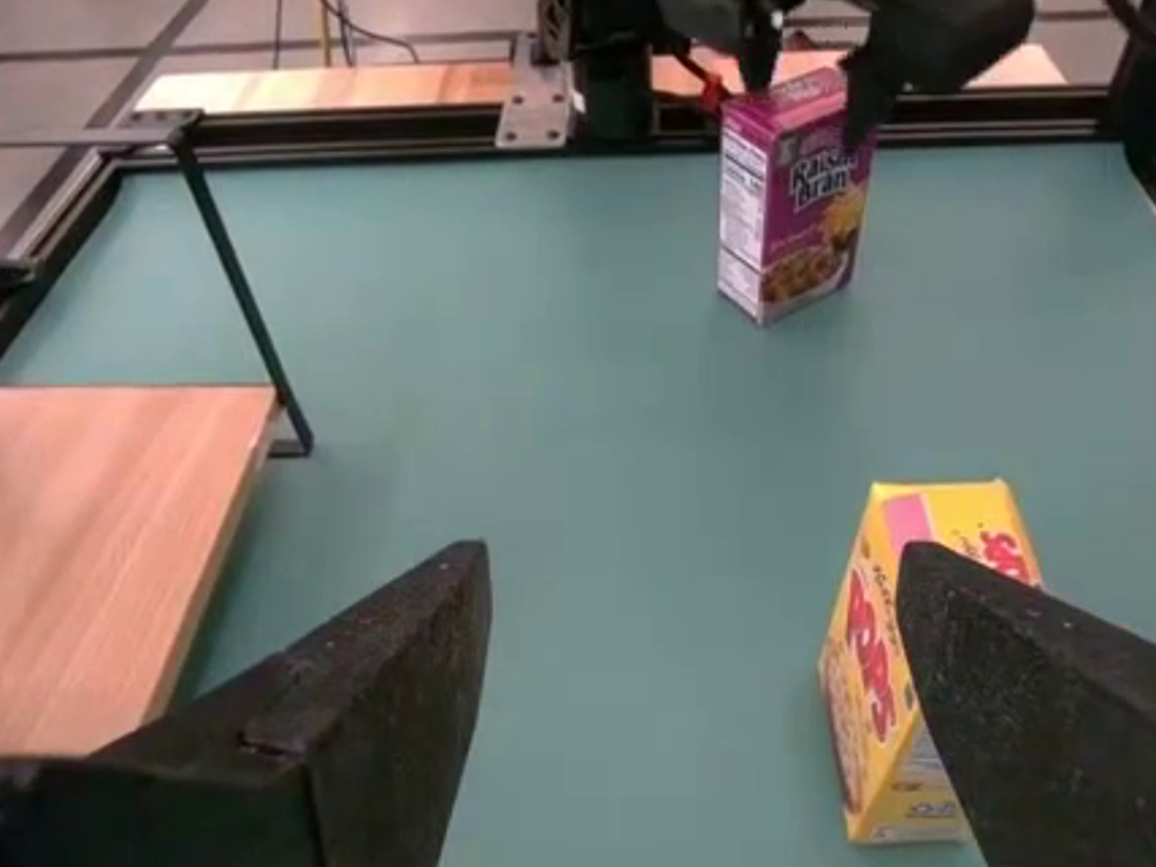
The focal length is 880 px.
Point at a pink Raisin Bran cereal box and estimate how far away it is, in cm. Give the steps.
Pixel: (791, 204)
Edge pixels: (792, 311), (800, 78)
Size in pixels = sqrt((800 - 792)^2 + (311 - 78)^2) = 233 px
True size: about 12.7 cm
Depth = focal length * true size / size in pixels = 880 * 12.7 / 233 = 48.0 cm
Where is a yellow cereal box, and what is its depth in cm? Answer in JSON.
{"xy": [900, 806], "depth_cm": 28.7}
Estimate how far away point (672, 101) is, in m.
0.642
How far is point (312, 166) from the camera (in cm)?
63.9
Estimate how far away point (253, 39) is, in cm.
275.5
